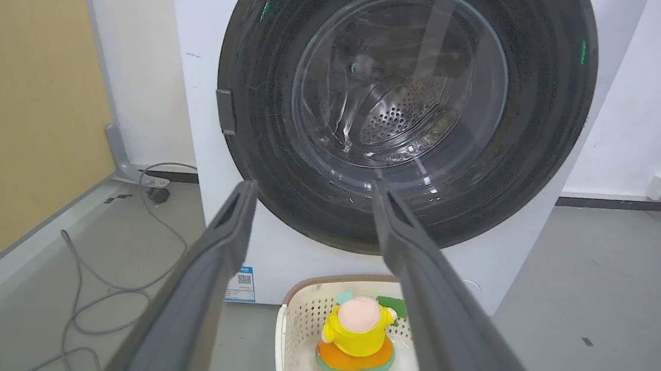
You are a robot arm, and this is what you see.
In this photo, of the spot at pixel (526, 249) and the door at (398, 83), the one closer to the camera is the door at (398, 83).
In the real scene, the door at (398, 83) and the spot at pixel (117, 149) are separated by 1.017 m, point to point.
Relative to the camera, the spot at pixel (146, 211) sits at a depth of 0.961 m.
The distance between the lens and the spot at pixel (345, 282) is 0.572 m.
